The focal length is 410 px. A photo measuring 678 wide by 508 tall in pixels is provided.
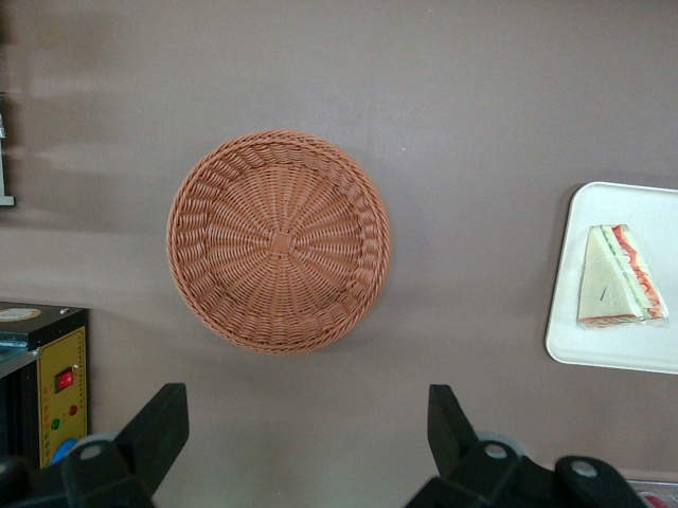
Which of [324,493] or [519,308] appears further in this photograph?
[324,493]

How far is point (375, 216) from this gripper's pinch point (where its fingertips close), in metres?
0.39

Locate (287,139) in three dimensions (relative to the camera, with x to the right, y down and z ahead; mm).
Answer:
(-68, -151, 515)

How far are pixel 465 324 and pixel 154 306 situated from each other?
1.511 feet

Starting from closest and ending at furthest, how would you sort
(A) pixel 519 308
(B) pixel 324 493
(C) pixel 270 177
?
(C) pixel 270 177, (A) pixel 519 308, (B) pixel 324 493

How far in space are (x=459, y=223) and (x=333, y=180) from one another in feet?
0.62

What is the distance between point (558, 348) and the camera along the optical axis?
0.60 meters

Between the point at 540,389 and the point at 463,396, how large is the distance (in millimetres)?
117

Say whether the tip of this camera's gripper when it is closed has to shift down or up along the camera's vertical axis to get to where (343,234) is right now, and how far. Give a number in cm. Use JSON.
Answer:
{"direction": "up", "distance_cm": 8.7}

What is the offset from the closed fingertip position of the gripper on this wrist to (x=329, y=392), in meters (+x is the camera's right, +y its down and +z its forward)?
(-0.006, 0.149, 0.460)

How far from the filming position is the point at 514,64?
54.8cm

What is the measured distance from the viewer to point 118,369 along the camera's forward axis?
24.46 inches

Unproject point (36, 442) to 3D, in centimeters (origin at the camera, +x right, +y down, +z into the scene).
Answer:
(-38.6, 23.2, 51.7)

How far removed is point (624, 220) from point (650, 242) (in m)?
0.05

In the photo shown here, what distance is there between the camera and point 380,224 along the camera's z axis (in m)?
0.53

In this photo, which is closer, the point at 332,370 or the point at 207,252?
the point at 207,252

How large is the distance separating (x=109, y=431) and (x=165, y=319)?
209 millimetres

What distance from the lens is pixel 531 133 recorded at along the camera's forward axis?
0.56 m

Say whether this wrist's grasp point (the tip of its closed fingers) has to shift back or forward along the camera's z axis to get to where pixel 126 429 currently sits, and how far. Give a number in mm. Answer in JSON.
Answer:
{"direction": "back", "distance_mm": 48}

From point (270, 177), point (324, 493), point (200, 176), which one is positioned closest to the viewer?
point (200, 176)

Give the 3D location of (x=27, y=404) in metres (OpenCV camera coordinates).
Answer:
(-0.383, 0.177, 0.497)

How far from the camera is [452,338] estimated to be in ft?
2.00

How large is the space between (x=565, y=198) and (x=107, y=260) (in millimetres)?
662

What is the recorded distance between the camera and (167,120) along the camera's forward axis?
0.56 metres

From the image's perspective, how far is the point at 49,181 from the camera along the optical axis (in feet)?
1.90

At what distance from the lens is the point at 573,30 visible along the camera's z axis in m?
0.54

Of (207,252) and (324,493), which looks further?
(324,493)
